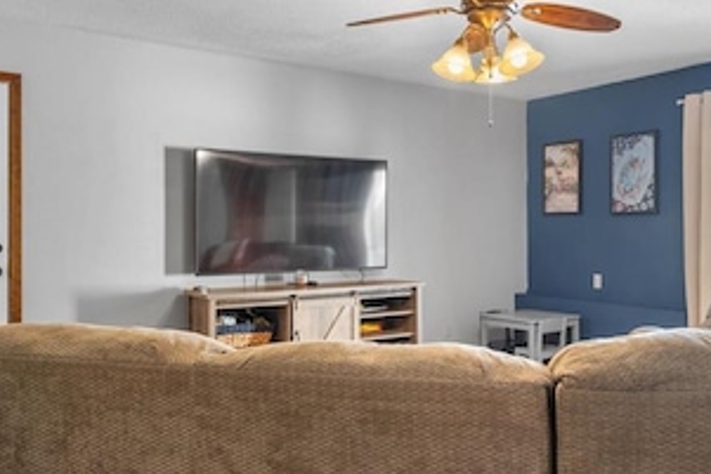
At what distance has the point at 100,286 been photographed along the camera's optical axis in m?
4.33

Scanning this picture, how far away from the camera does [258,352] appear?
159 centimetres

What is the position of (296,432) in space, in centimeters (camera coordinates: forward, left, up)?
(151, 11, -39)

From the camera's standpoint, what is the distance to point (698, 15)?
3.65 meters

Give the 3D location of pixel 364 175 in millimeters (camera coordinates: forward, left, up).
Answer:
(5132, -77, 419)

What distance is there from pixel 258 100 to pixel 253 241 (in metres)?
0.92

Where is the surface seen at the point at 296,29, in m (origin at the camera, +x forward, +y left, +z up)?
(4.10, 0.31, 1.13)

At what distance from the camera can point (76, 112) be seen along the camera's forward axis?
14.0ft

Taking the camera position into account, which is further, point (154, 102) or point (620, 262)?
point (620, 262)

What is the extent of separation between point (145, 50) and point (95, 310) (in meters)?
1.52

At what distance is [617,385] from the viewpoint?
1292 mm

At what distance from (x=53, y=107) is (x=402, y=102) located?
2364 mm

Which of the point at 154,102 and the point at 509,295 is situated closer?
the point at 154,102

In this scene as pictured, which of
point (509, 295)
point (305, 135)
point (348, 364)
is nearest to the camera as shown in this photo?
point (348, 364)

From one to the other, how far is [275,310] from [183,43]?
5.51 ft

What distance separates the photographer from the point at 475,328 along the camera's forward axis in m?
5.84

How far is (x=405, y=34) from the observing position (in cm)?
412

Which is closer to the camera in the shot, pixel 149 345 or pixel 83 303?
pixel 149 345

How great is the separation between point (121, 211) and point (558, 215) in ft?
10.7

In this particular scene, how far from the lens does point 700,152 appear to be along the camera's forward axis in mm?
4631

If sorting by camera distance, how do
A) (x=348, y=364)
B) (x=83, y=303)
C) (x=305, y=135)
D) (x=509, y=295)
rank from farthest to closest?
(x=509, y=295) → (x=305, y=135) → (x=83, y=303) → (x=348, y=364)

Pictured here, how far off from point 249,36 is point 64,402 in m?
2.98

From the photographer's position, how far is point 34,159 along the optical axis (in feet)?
13.6
